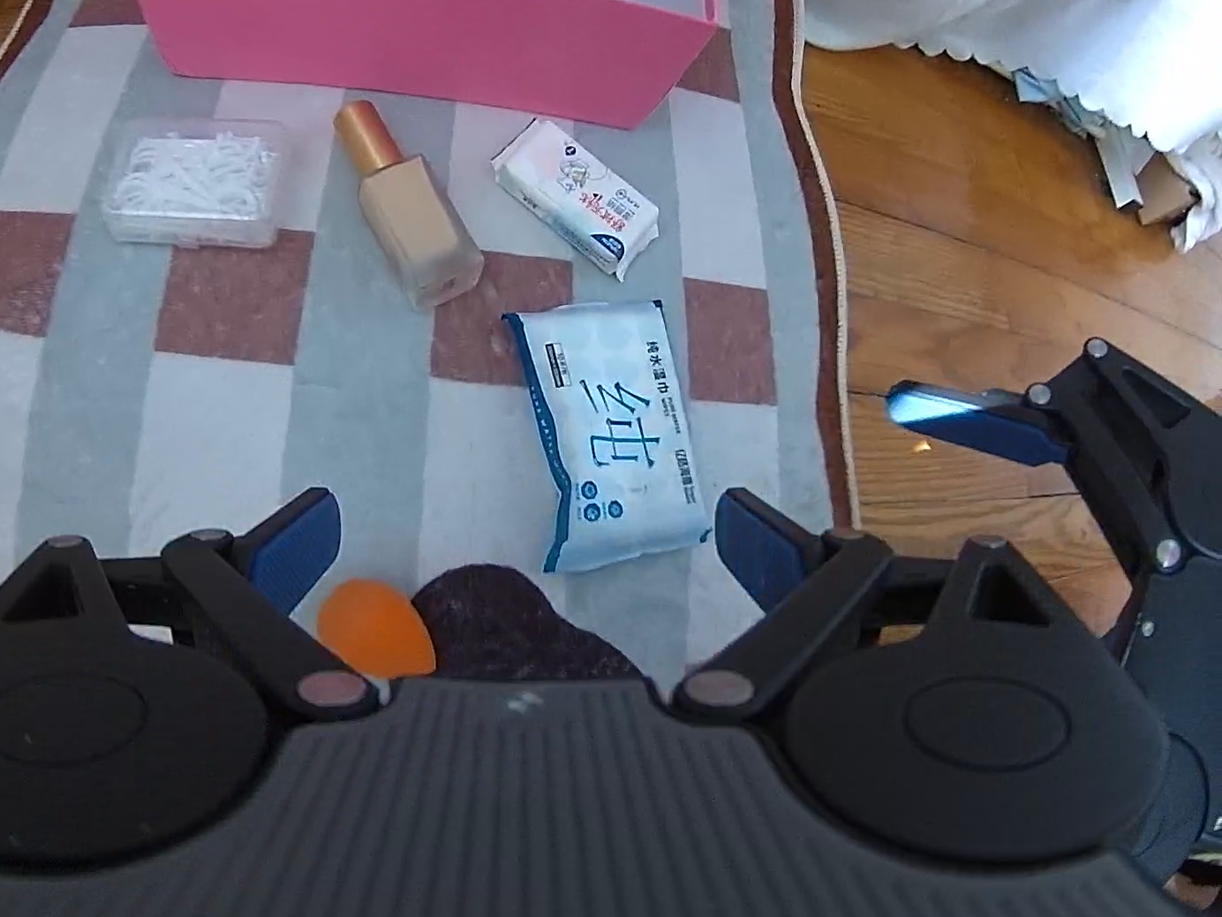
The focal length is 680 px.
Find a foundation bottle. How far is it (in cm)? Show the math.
Position in the image: (408, 218)
Edges: (366, 222), (436, 180)
Span in pixels = sqrt((436 - 366)^2 + (222 - 180)^2) = 82 px
Actual span: about 3.9 cm
Distance = focal length * actual span / span in pixels = 680 * 3.9 / 82 = 32.3 cm
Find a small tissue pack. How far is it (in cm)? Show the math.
Position in the image: (575, 199)
Edges: (510, 142), (644, 250)
Span in pixels = sqrt((644 - 510)^2 + (250 - 142)^2) = 172 px
Actual span: about 9.2 cm
Distance = focal length * actual span / span in pixels = 680 * 9.2 / 172 = 36.4 cm
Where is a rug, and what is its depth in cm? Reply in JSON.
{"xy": [73, 364], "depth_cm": 27.4}
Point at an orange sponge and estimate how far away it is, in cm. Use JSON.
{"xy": [374, 627], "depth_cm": 25.9}
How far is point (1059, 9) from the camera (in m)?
0.428
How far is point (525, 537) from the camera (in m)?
0.312
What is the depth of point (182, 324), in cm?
29.5
